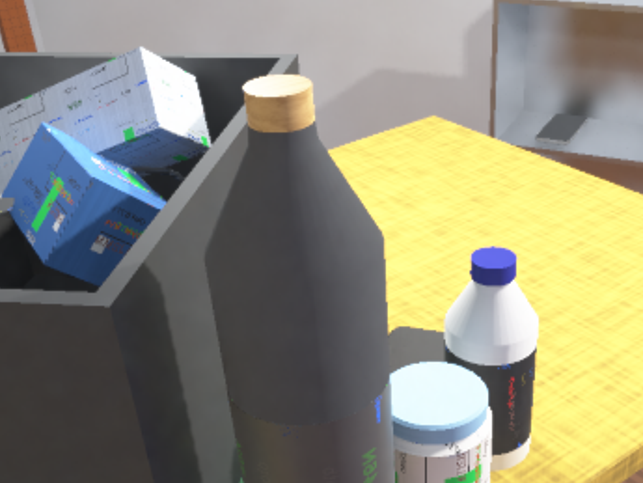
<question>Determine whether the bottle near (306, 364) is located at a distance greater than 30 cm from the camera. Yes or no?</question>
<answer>Yes</answer>
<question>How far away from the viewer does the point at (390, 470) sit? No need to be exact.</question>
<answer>49 cm</answer>
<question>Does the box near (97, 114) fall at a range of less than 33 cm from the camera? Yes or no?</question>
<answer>No</answer>
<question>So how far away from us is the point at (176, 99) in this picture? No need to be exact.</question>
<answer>73 cm</answer>
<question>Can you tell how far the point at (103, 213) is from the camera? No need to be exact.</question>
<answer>62 cm</answer>
